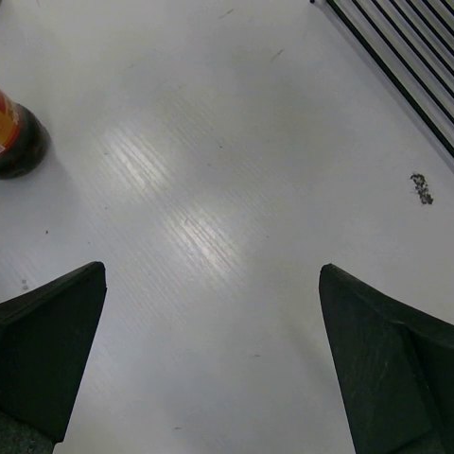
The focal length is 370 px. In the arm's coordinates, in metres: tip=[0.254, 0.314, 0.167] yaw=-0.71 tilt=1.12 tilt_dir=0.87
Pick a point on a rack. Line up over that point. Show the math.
Rack: pixel (453, 66)
Going straight down, the gripper lands at: (222, 294)
Offset right in the image: about 0.207 m
Offset up in the image: about 0.203 m
Image right, in the arm's axes = (cos(yaw), sin(yaw)) = (cos(-0.71), sin(-0.71)) = (0.758, -0.652)
Image up, in the arm's axes = (-sin(yaw), cos(yaw)) = (0.652, 0.758)
Move = offset right * image right + offset up * image up = 0.207 * (0.758, -0.652) + 0.203 * (0.652, 0.758) = (0.289, 0.019) m
New position = tip + move = (0.254, 0.314) + (0.289, 0.019) = (0.543, 0.333) m
Distance to move = sqrt(0.289^2 + 0.019^2) = 0.290 m
Lined up already (within 0.02 m)? 0.290 >= 0.02, so no
